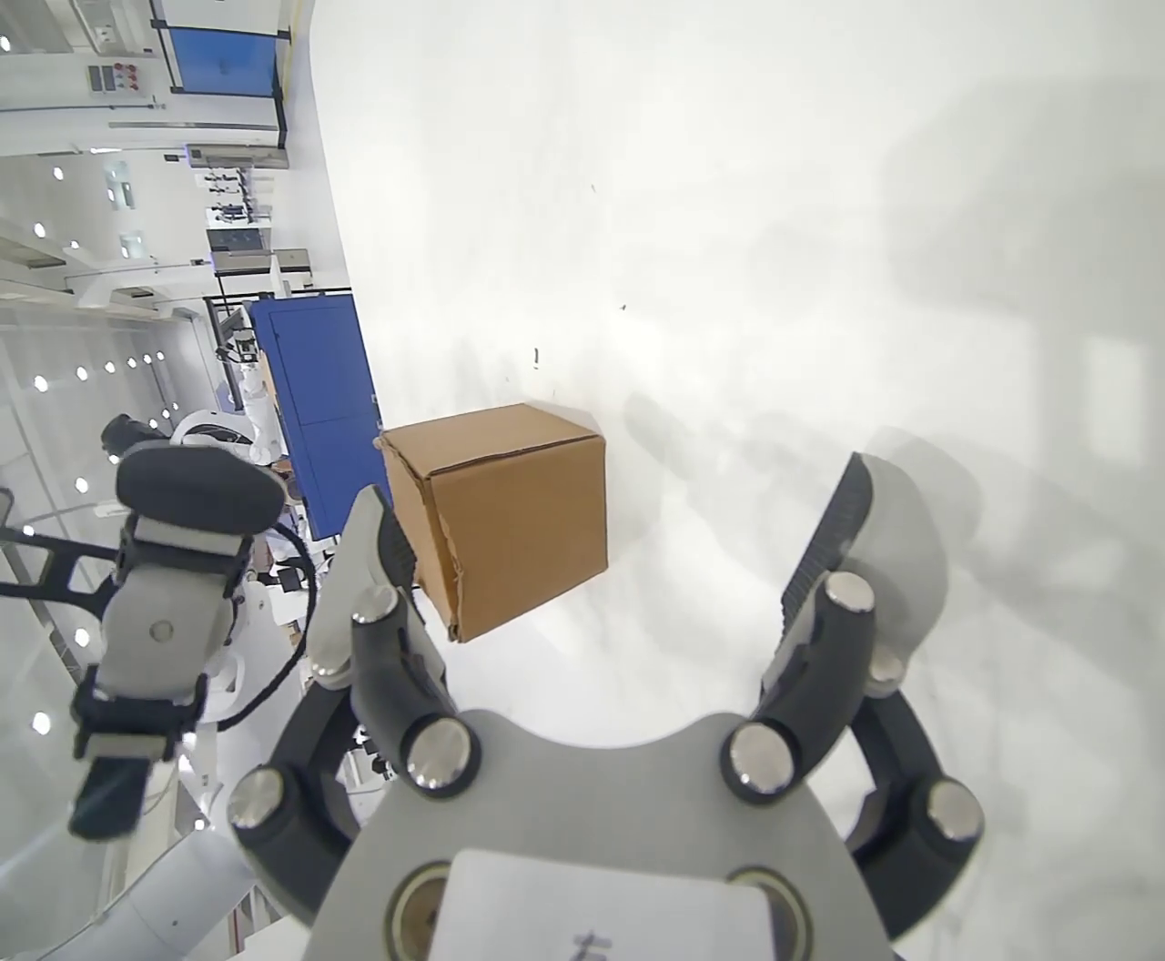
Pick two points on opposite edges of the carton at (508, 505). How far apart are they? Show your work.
Real span ≈ 10.3 cm
Edge pixels: (481, 410), (537, 606)
Span in the image = √((537 − 481)² + (606 − 410)²) = 204 px
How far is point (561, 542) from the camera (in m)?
0.206
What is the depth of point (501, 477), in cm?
17.8
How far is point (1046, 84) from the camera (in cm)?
7.3
